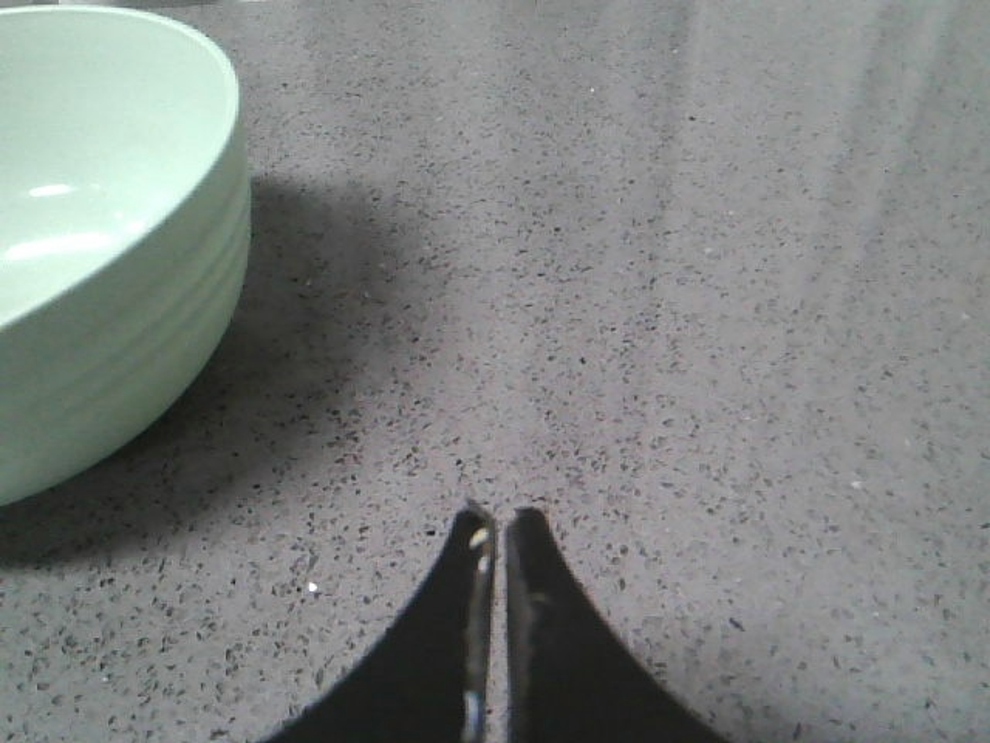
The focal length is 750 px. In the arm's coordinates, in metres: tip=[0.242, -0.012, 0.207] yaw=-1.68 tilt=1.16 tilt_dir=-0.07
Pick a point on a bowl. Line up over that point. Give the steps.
Bowl: at (93, 232)
Where the gripper would land: below the picture
Offset right in the picture ≈ -0.170 m
Offset up in the picture ≈ 0.201 m
Picture right, in the arm's axes = (cos(yaw), sin(yaw)) = (cos(-1.68), sin(-1.68)) = (-0.109, -0.994)
Picture up, in the arm's axes = (-sin(yaw), cos(yaw)) = (0.994, -0.109)
Move = offset right · picture right + offset up · picture up = -0.170 · (-0.109, -0.994) + 0.201 · (0.994, -0.109) = (0.218, 0.147) m
Goal = tip + move = (0.242, -0.012) + (0.218, 0.147) = (0.460, 0.135) m
Length of the move = √(0.218² + 0.147²) = 0.263 m
Lined up before the move (within 0.02 m)? 0.263 ≥ 0.02, so no
